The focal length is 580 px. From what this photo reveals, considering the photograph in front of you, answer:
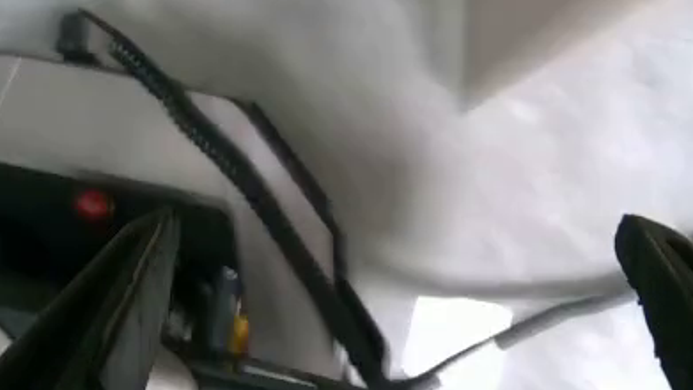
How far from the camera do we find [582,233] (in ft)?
2.409

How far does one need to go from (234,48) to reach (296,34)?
8.2cm

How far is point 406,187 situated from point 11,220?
0.444 metres

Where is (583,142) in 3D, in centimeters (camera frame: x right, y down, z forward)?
(29.9, -6.5, 72.8)

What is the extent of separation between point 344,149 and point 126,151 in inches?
11.93

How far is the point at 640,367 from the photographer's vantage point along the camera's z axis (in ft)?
2.399

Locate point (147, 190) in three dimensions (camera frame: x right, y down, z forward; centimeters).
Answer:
(-17.9, -0.3, 52.7)

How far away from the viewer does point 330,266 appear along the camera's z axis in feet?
1.734

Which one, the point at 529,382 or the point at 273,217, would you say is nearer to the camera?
the point at 273,217

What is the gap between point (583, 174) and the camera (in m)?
0.731

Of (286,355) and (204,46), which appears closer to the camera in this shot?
(286,355)

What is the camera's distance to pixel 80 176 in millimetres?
533

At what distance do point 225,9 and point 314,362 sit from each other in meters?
0.469

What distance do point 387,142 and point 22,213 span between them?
0.420 metres

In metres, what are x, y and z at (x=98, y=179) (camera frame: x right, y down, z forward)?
(-0.225, -0.013, 0.532)

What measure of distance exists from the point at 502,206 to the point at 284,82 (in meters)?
0.323

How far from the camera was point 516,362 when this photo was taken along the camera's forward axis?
745 millimetres

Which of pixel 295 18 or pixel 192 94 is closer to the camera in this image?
pixel 192 94

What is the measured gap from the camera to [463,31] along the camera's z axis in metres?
0.734

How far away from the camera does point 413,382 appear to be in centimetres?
75.7

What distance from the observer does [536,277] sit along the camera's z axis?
741 millimetres
